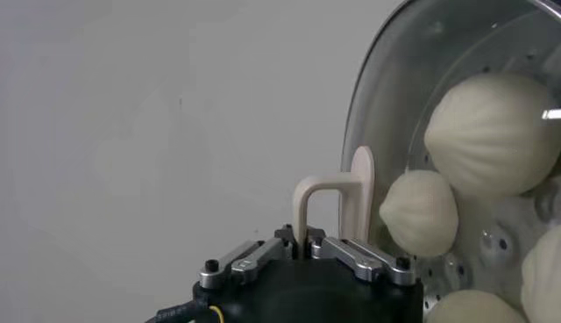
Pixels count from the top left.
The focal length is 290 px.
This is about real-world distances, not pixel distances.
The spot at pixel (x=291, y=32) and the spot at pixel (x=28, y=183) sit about 52.4 centimetres from each other.
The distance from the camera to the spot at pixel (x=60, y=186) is 49.6 centimetres.
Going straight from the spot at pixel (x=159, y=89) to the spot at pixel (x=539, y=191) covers 50.9 centimetres.
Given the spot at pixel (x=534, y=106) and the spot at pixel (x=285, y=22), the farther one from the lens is the spot at pixel (x=285, y=22).
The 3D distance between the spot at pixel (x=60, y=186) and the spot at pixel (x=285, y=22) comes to 48.2 centimetres.
